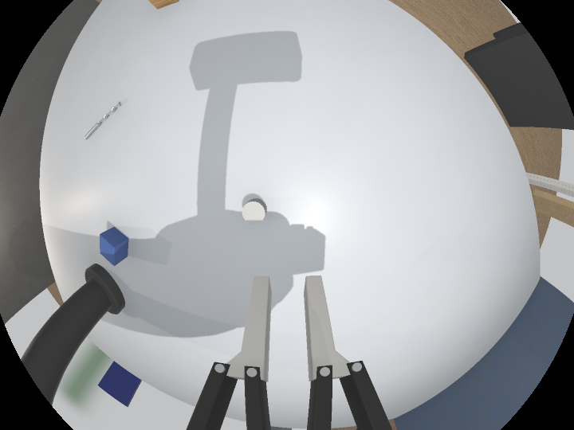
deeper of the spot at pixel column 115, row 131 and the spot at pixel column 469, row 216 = spot at pixel column 469, row 216
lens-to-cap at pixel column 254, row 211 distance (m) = 0.142
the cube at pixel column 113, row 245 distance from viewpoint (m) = 0.140
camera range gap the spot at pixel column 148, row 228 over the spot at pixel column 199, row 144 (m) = 0.022
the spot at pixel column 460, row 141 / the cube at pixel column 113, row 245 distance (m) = 0.387
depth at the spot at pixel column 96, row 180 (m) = 0.146
